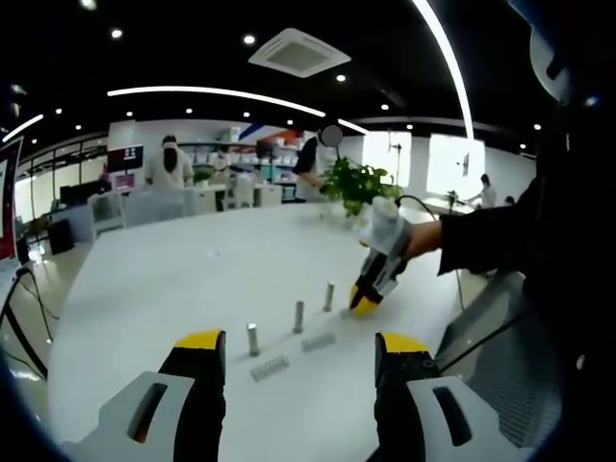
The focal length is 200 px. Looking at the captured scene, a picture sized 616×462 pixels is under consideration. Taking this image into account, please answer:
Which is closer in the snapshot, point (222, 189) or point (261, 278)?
point (261, 278)

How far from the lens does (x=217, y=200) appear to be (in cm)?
261.2

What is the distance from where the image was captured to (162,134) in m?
3.197

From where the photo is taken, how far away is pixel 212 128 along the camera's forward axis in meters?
3.866

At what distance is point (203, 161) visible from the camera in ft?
12.868

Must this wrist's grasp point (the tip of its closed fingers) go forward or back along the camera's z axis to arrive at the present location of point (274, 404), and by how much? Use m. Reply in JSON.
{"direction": "forward", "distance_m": 0.064}

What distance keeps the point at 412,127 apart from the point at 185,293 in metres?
5.517

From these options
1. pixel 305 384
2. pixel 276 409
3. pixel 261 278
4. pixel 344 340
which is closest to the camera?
pixel 276 409

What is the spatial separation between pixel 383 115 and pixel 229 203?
4131 mm

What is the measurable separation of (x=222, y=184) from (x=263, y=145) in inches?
77.34

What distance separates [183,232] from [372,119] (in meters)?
5.121

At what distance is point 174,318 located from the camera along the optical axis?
0.963 feet

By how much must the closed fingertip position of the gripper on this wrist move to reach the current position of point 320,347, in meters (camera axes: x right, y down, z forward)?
(0.018, 0.106, 0.162)

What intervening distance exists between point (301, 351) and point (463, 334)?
0.276m

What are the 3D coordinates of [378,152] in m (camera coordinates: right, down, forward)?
(1.894, -2.243, 4.716)

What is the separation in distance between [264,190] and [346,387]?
295.4 cm

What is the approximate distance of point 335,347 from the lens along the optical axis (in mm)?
278

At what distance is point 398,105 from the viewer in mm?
3411

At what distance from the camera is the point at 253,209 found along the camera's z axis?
1283mm

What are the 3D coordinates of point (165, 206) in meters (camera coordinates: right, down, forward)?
(-0.860, -0.200, 1.025)

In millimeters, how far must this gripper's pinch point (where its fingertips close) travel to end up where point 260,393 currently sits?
162

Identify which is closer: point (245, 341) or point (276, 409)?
point (276, 409)

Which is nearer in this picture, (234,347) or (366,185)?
(234,347)

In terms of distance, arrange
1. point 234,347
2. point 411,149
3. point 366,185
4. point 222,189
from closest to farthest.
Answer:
point 234,347 < point 366,185 < point 222,189 < point 411,149

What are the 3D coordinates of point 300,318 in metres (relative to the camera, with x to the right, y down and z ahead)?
(-0.007, 0.122, 0.298)

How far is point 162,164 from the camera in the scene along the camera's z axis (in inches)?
71.12

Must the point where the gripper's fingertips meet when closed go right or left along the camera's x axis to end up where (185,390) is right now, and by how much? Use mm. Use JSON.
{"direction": "left", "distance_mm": 47}
